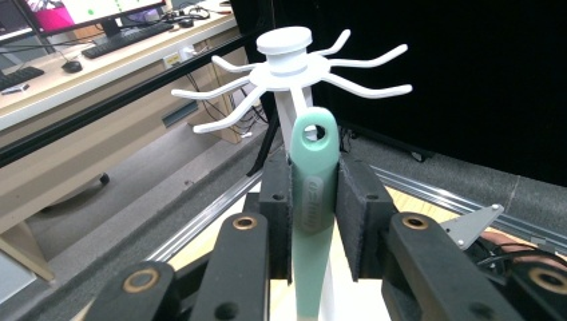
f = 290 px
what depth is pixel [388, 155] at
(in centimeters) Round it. 160 cm.
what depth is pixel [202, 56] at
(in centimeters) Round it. 115 cm.
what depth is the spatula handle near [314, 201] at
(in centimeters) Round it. 11 cm.
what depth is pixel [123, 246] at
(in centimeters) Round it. 138 cm.
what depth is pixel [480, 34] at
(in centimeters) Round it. 97 cm.
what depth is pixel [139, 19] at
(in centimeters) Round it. 161 cm.
